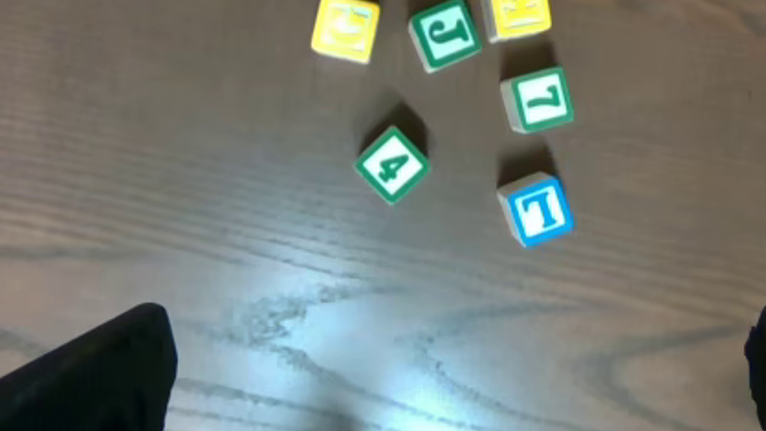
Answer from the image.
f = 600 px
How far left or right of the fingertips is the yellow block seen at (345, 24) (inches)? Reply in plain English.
The off-center distance of the yellow block seen at (345, 24) from the gripper centerline is 2.2 inches left.

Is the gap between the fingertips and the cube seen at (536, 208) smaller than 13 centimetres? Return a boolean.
false

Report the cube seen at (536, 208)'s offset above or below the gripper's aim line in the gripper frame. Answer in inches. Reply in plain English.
The TCP, moving up or down in the gripper frame to center on the cube seen at (536, 208), needs to go 4.3 inches down.

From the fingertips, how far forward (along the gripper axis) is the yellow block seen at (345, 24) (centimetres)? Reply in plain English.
In the gripper's forward direction, the gap from the tips to the yellow block seen at (345, 24) measures 22.8 centimetres.

